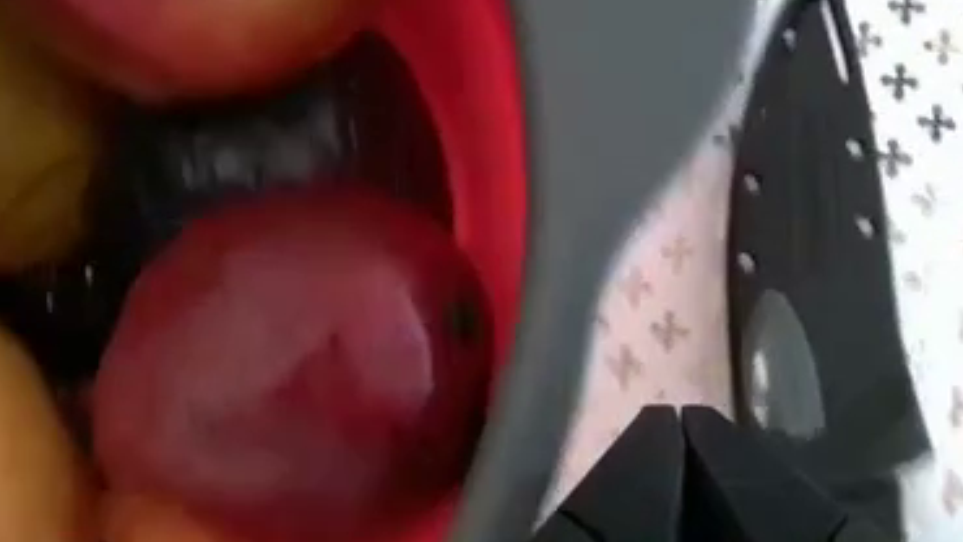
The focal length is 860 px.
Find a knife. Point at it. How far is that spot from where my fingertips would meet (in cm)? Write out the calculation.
Where the fingertips would meet: at (683, 443), depth: about 10.9 cm
Knife: at (826, 394), depth: about 16.4 cm
Ahead = object depth - fingertip depth = 16.4 - 10.9 = 5.5 cm
Right of the fingertips: about 3.3 cm
Down from the fingertips: about 0.0 cm
Total distance = sqrt(ahead^2 + right^2 + down^2) = sqrt(5.5^2 + 3.3^2 + 0.0^2) = 6.4 cm
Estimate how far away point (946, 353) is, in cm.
16.8
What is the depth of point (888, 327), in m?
0.167
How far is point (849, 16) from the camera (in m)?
0.181
